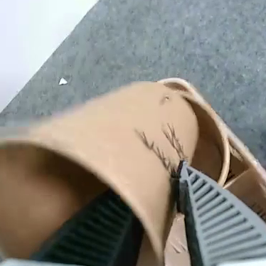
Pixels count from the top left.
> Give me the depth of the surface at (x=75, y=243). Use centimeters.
About 9.3 cm from the camera.
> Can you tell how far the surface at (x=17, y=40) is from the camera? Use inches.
It's about 15.9 in away.
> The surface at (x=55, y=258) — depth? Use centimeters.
Looks like 8.8 cm.
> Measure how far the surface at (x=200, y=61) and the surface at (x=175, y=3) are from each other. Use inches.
About 3.4 in, straight-line.
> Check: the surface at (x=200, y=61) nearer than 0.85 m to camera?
Yep
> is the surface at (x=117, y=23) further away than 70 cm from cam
Nope
